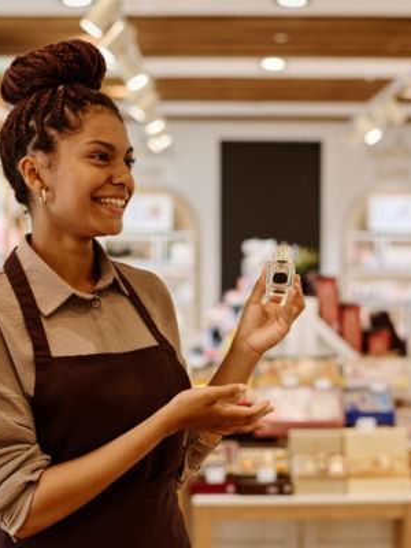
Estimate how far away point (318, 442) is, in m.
4.043
